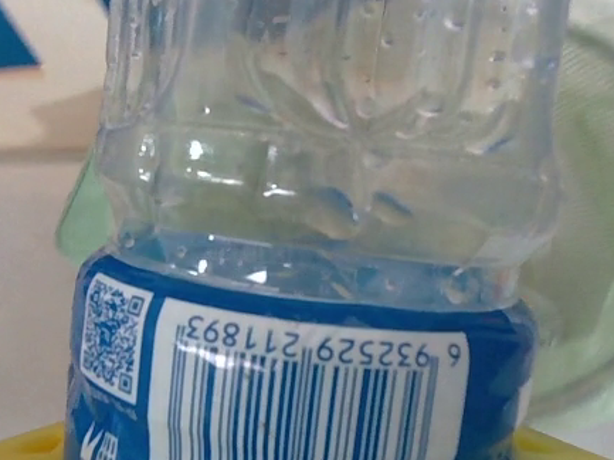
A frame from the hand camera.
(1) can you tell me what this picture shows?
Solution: a close-up of an upside-down clear plastic bottle with a blue label, a barcode and a qr code, with something pale green behind it and bits of yellow at the bottom corners.
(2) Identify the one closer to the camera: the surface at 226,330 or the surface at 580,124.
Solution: The surface at 226,330
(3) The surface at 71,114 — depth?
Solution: 75.0 cm
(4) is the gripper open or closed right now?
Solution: can't tell for sure, only yellow bits at the bottom corners show
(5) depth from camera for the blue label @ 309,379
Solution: 4.0 cm
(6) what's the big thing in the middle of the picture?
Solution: a clear plastic bottle
